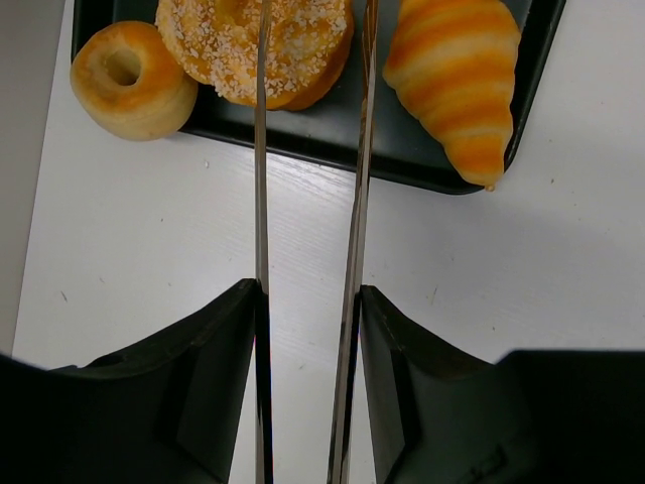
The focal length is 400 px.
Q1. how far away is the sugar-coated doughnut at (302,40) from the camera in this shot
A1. 22.4 cm

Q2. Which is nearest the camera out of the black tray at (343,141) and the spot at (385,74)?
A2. the spot at (385,74)

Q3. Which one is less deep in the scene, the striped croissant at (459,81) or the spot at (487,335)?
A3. the striped croissant at (459,81)

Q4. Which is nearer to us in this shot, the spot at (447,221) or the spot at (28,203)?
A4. the spot at (447,221)

